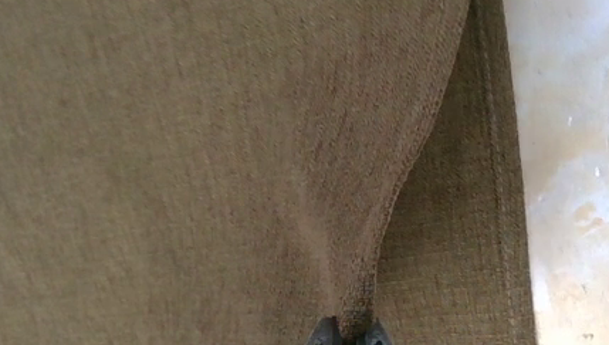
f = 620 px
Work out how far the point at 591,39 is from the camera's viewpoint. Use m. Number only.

0.172

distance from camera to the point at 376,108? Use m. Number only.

0.199

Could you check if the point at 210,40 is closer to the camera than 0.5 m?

yes

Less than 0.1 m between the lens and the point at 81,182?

no

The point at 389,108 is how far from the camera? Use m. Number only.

0.197

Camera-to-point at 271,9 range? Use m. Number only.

0.213

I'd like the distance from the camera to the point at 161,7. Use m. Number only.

0.232

